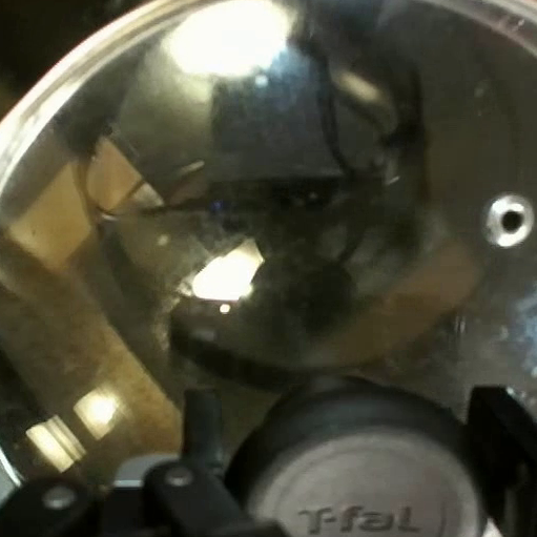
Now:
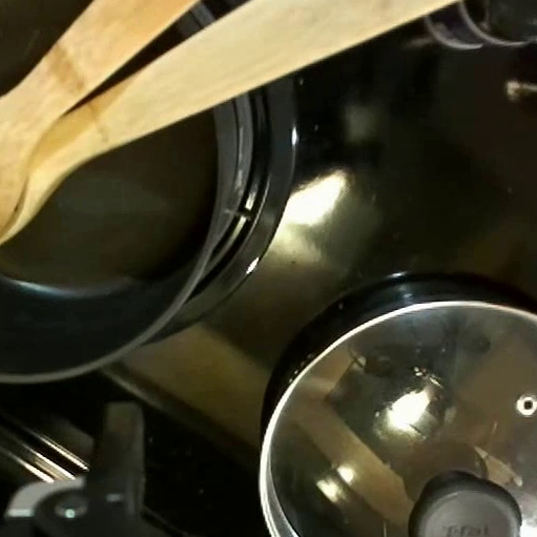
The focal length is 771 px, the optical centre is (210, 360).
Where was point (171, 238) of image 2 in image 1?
out of view
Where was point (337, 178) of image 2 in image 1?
out of view
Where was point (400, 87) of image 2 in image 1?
out of view
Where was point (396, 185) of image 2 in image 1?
out of view
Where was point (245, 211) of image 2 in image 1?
out of view
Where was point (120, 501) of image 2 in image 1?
on the gripper
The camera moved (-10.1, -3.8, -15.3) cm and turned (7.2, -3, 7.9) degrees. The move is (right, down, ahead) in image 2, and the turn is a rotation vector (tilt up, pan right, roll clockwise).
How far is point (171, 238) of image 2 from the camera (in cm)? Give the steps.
Same point in image 1: out of view, so can't triangulate
Depth ≈ 41.4 cm
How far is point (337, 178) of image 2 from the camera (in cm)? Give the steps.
Same point in image 1: out of view, so can't triangulate
Depth ≈ 40.3 cm
